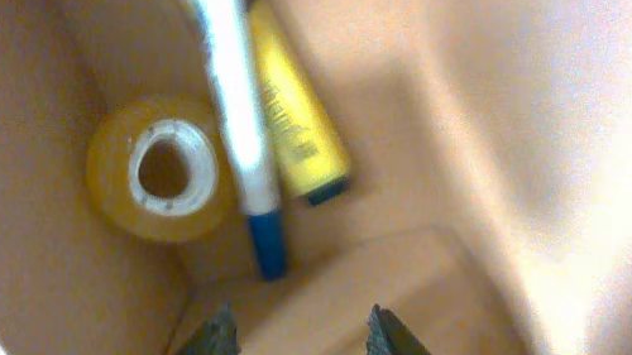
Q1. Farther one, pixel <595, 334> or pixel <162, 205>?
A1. pixel <162, 205>

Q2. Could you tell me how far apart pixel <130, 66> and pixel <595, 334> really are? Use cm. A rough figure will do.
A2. around 19 cm

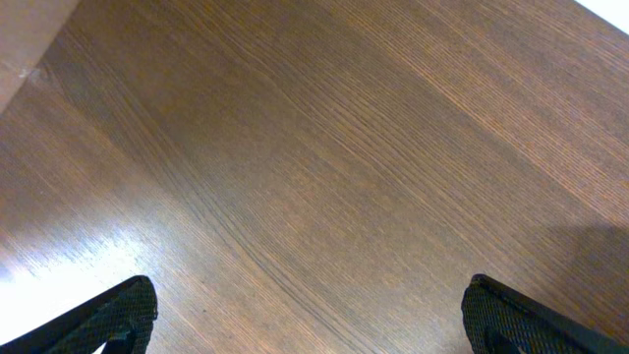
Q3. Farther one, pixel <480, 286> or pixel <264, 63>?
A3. pixel <264, 63>

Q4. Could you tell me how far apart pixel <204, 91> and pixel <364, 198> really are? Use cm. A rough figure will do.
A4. around 22 cm

